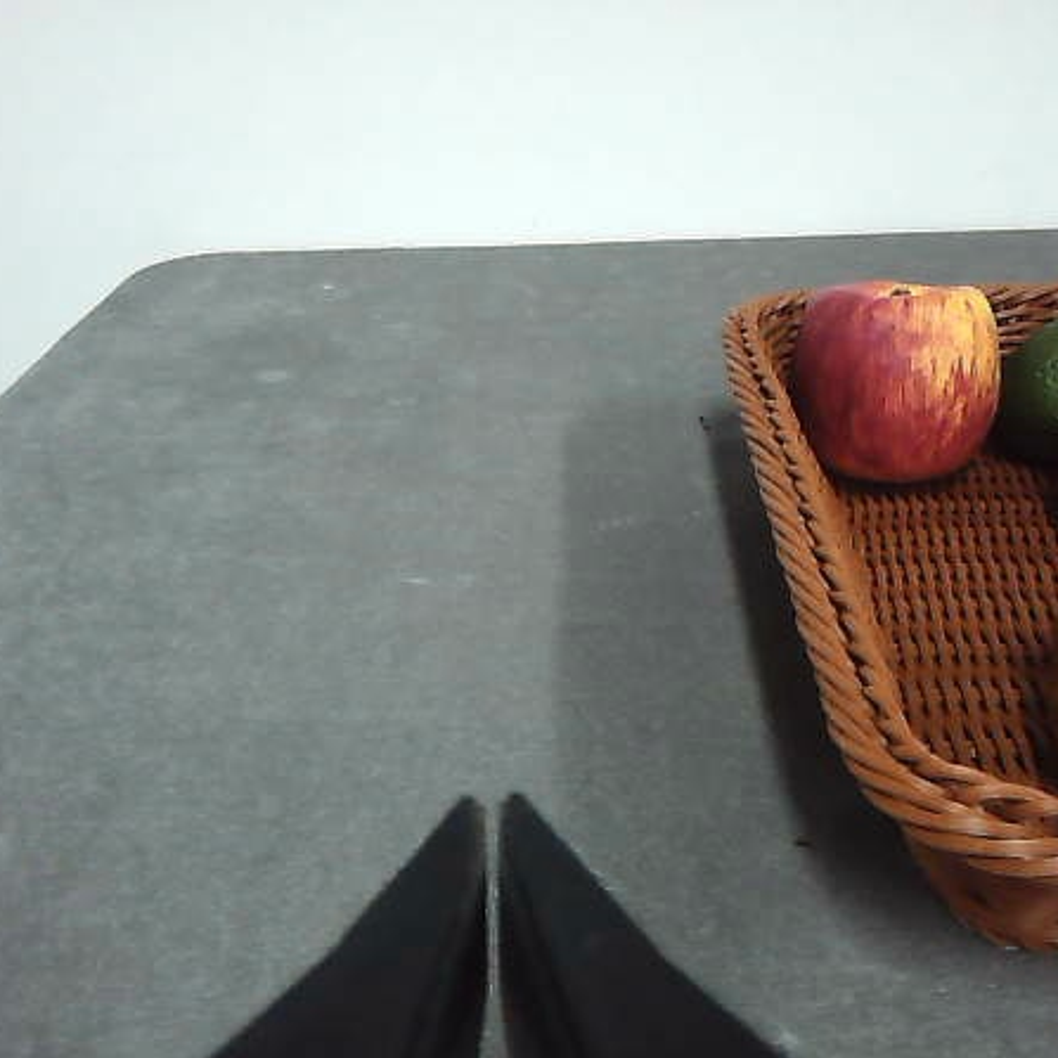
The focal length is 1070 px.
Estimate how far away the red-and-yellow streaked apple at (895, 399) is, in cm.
36.6
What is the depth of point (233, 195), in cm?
69.3
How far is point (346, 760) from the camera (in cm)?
30.1
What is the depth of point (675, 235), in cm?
70.1
